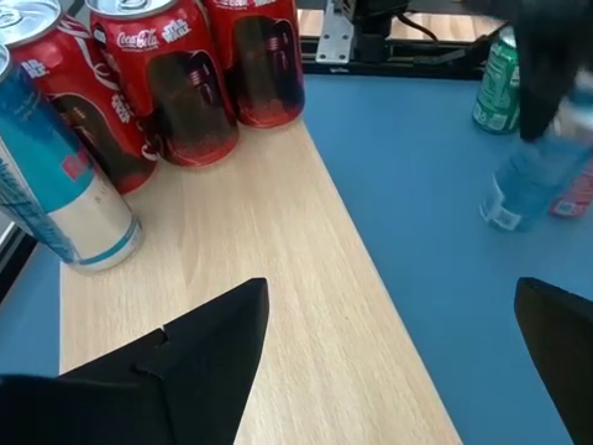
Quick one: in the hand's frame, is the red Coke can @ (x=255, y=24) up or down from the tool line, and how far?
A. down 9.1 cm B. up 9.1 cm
B
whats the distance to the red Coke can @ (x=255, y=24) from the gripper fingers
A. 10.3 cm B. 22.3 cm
B
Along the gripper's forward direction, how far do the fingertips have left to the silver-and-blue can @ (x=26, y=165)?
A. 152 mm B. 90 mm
B
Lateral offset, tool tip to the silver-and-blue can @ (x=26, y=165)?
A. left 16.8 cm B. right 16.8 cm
A
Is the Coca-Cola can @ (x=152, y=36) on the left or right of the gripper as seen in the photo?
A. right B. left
B
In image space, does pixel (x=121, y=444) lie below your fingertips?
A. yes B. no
A
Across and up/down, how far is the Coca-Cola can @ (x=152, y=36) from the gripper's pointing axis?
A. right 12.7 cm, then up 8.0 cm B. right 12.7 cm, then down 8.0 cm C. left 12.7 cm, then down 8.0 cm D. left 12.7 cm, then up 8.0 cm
D
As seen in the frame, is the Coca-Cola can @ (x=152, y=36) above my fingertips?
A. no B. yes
B
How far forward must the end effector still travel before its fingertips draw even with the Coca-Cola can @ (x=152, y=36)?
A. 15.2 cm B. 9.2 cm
A
